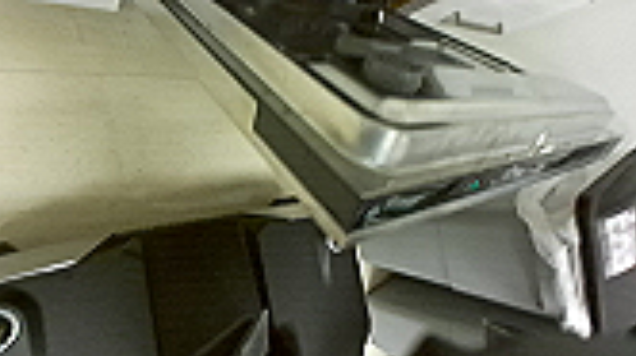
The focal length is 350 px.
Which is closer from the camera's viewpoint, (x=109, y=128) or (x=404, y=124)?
(x=404, y=124)

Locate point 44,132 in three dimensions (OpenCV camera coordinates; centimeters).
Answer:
(-53.3, -8.9, 67.5)

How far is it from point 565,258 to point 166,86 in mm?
889

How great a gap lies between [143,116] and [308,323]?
56.7cm

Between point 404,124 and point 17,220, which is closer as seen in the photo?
point 404,124

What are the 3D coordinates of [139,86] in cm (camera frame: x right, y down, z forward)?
(-39.6, -20.5, 77.3)

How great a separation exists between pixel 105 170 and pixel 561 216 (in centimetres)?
89.2

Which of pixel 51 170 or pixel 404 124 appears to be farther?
pixel 51 170

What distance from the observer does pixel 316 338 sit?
25.90 inches

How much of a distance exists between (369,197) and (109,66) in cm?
73.9

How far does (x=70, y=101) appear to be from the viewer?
0.70 metres

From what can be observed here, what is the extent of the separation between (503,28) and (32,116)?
119.9 cm

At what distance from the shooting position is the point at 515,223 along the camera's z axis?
70.1cm

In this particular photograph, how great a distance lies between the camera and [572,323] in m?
0.65

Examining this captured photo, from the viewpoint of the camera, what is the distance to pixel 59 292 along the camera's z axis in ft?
1.49

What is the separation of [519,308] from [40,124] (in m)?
1.05

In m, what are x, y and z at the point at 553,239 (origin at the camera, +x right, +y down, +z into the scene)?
(0.423, 0.110, 0.623)

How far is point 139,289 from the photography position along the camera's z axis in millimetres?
508

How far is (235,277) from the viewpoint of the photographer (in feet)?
2.05

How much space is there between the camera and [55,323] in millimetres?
446

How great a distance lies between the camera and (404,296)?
3.423 feet
